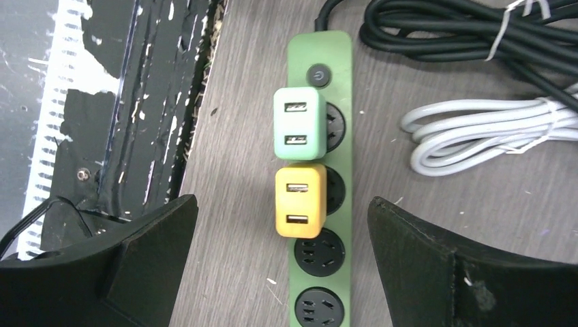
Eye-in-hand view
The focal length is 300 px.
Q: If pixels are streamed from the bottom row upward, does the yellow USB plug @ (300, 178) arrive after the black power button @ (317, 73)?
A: no
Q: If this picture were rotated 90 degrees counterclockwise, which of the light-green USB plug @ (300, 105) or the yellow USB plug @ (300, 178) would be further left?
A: the light-green USB plug
